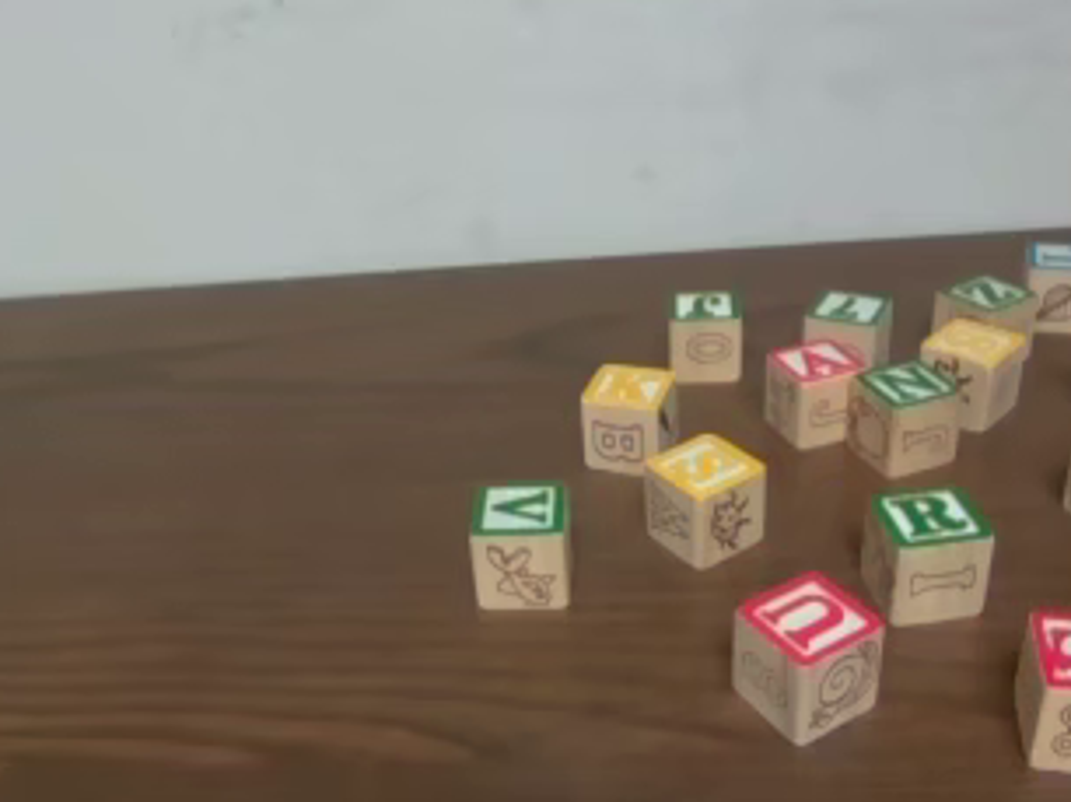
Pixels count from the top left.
Q: With fingers that open to 5 cm, is the yellow-faced cube seen at column 705, row 478 narrow enough for the gripper to close around it? Answer in JSON.
A: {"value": true}
Q: Holding the camera still, in which sideways direction must the yellow-faced cube seen at column 705, row 478 be moved to be centred in the image? Answer in JSON.
A: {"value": "left"}
